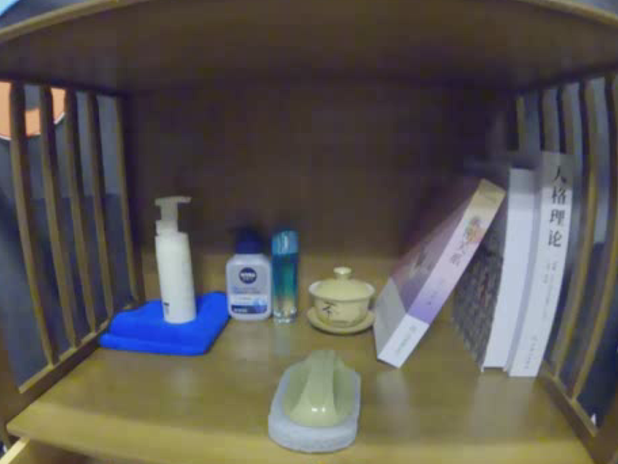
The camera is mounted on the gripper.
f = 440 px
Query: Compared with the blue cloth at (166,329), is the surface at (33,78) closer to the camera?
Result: yes
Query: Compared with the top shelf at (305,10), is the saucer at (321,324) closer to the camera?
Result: no
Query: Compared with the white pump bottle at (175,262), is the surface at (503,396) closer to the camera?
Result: yes
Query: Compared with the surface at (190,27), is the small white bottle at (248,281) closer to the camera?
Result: no
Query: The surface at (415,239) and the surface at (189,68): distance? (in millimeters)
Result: Roughly 365 millimeters.
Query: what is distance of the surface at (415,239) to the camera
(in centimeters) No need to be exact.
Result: 57 centimeters, roughly.
